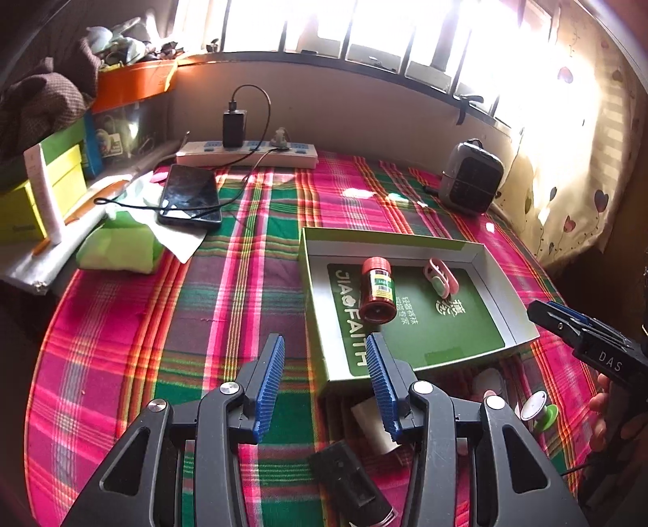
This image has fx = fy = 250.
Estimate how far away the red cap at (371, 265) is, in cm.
23.2
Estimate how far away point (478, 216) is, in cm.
44.0
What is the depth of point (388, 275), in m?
0.21
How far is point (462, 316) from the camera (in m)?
0.23
